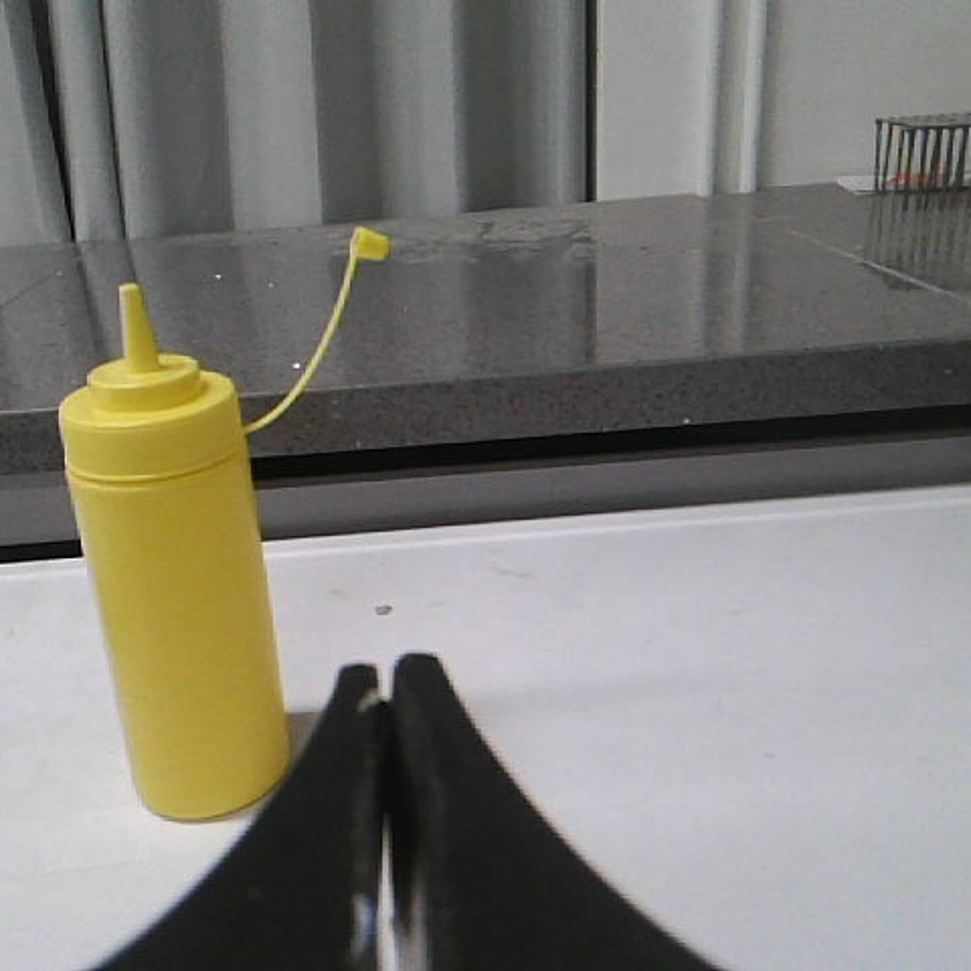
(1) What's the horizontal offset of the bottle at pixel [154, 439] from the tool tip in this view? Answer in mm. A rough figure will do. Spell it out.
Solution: Left eighty millimetres.
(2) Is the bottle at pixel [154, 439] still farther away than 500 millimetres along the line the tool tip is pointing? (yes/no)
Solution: No.
